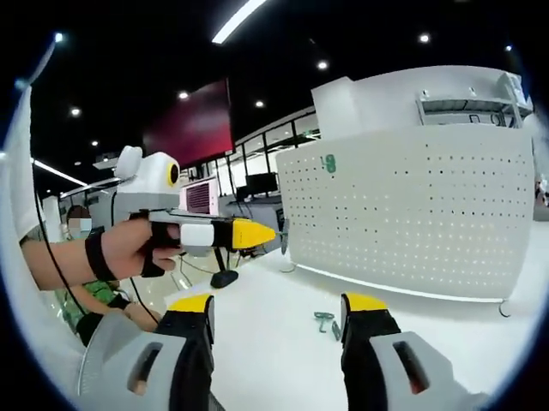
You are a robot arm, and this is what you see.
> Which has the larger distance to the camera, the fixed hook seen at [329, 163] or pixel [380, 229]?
fixed hook seen at [329, 163]
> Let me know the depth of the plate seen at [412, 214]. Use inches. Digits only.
11.6
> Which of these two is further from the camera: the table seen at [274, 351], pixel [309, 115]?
pixel [309, 115]
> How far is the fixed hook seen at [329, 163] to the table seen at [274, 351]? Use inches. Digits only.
16.7
